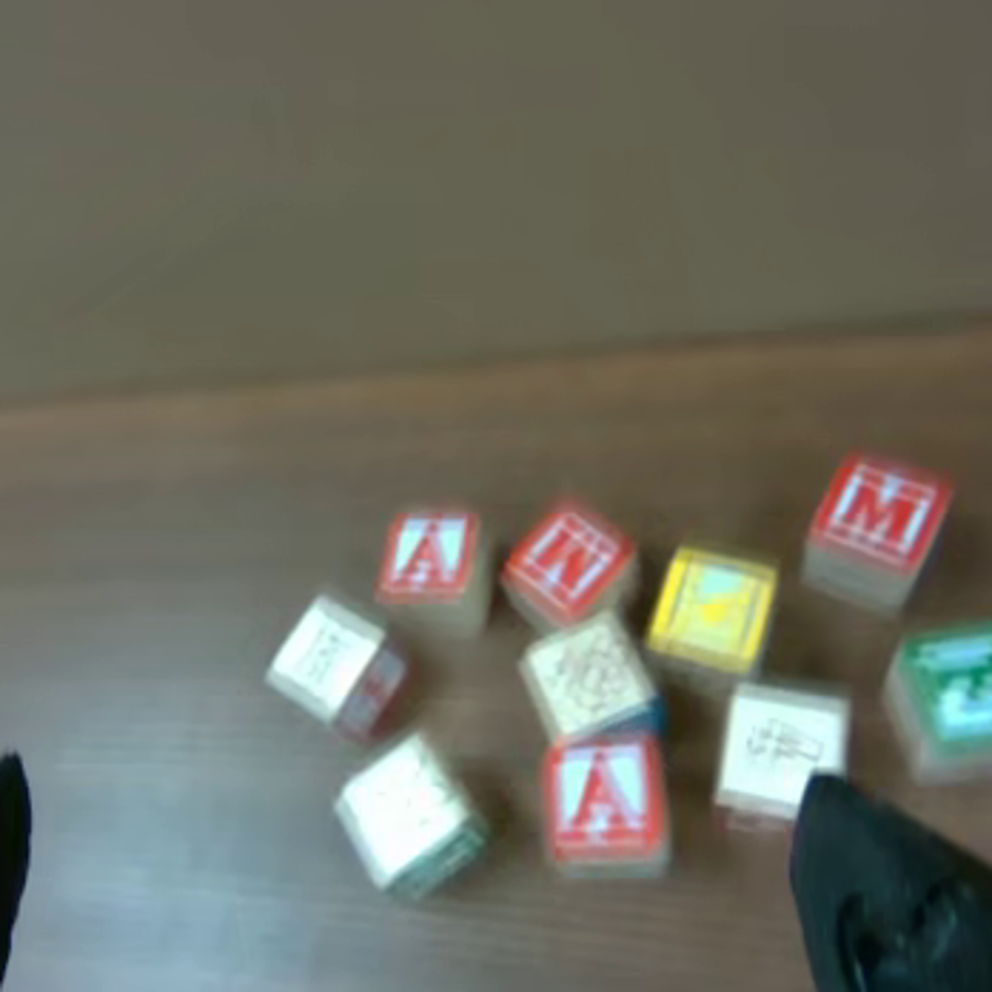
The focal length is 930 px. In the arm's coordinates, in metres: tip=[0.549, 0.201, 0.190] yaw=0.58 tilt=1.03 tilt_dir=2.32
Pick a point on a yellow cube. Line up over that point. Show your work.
Yellow cube: pixel (714, 611)
Where the gripper would land: (610, 983)
Offset right in the image ~ 0.043 m
Offset up in the image ~ 0.095 m
Image right, in the arm's axes = (cos(yaw), sin(yaw)) = (cos(0.58), sin(0.58)) = (0.836, 0.548)
Image up, in the arm's axes = (-sin(yaw), cos(yaw)) = (-0.548, 0.836)
Move = offset right * image right + offset up * image up = 0.043 * (0.836, 0.548) + 0.095 * (-0.548, 0.836) = (-0.016, 0.103) m
New position = tip + move = (0.549, 0.201) + (-0.016, 0.103) = (0.533, 0.304) m
Distance to move = sqrt((-0.016)**2 + 0.103**2) = 0.104 m
Lined up before moving (within 0.02 m)? 0.104 >= 0.02, so no
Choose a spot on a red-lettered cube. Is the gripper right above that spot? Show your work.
Red-lettered cube: pixel (568, 577)
Where the gripper would land: (610, 983)
Offset right in the image ~ 0.001 m
Offset up in the image ~ 0.112 m
Image right, in the arm's axes = (cos(yaw), sin(yaw)) = (cos(0.58), sin(0.58)) = (0.836, 0.548)
Image up, in the arm's axes = (-sin(yaw), cos(yaw)) = (-0.548, 0.836)
Move = offset right * image right + offset up * image up = 0.001 * (0.836, 0.548) + 0.112 * (-0.548, 0.836) = (-0.061, 0.094) m
New position = tip + move = (0.549, 0.201) + (-0.061, 0.094) = (0.488, 0.295) m
Distance to move = sqrt((-0.061)**2 + 0.094**2) = 0.112 m
Lined up (within 0.02 m)? 0.112 >= 0.02, so no
